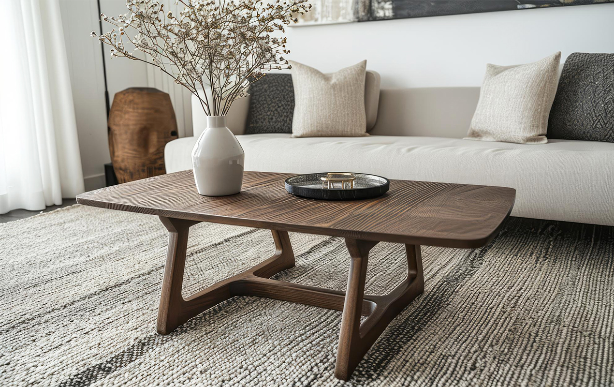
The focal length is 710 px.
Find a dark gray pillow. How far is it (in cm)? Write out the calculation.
Location: (270, 105)
Edge pixels: (263, 132), (279, 74)
Size in pixels = sqrt((279 - 263)^2 + (132 - 74)^2) = 60 px
True size: about 34.0 cm
Depth = focal length * true size / size in pixels = 710 * 34.0 / 60 = 402.3 cm
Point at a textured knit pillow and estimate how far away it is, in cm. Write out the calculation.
Location: (516, 102)
Edge pixels: (481, 139), (560, 52)
Size in pixels = sqrt((560 - 481)^2 + (139 - 52)^2) = 118 px
True size: about 53.7 cm
Depth = focal length * true size / size in pixels = 710 * 53.7 / 118 = 323.1 cm
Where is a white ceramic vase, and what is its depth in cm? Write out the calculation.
Location: (218, 159)
Edge pixels: (215, 115), (219, 195)
Size in pixels = sqrt((219 - 215)^2 + (195 - 115)^2) = 80 px
True size: about 23.6 cm
Depth = focal length * true size / size in pixels = 710 * 23.6 / 80 = 209.4 cm
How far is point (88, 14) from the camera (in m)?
4.347
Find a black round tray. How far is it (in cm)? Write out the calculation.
Location: (356, 193)
Edge pixels: (286, 186), (389, 186)
Size in pixels = 389 - 286 = 103 px
True size: about 29.8 cm
Depth = focal length * true size / size in pixels = 710 * 29.8 / 103 = 205.4 cm
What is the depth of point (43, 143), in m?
3.825
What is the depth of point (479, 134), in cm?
340.0
